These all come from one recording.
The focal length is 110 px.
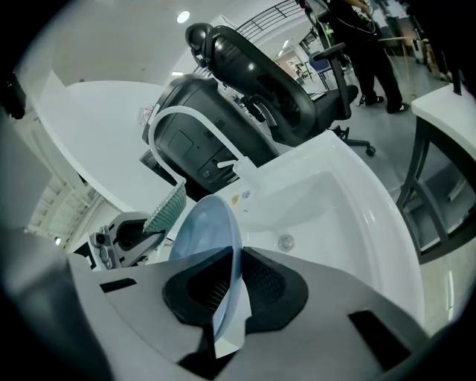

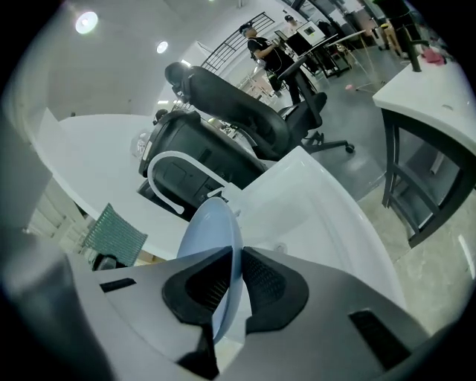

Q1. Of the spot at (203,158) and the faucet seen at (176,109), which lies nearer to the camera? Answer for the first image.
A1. The faucet seen at (176,109).

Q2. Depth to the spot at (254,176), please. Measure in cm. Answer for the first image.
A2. Approximately 31.5 centimetres.

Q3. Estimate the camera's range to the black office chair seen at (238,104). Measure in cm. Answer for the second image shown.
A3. Approximately 47.6 centimetres.

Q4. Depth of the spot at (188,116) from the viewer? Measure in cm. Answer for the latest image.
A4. Approximately 57.4 centimetres.

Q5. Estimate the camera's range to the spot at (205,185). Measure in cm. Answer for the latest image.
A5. Approximately 74.5 centimetres.

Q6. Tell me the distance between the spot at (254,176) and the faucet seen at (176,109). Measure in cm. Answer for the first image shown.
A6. Approximately 25.6 centimetres.

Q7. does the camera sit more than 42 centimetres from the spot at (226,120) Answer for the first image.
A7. Yes.

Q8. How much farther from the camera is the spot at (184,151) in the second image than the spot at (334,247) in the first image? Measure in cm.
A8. 39.5 centimetres.

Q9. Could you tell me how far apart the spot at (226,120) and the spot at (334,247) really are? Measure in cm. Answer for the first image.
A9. Approximately 68.6 centimetres.

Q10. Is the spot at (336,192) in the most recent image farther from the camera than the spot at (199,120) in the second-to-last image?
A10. No.

